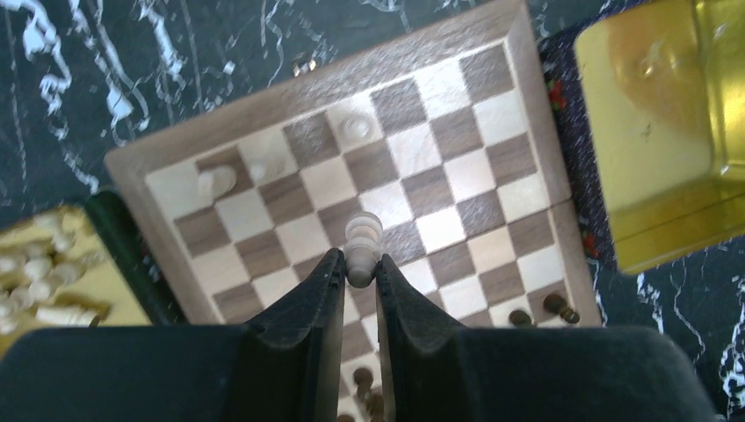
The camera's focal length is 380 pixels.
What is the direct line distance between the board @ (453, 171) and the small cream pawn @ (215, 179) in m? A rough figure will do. 0.16 m
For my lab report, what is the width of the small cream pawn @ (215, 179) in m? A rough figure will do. 0.02 m
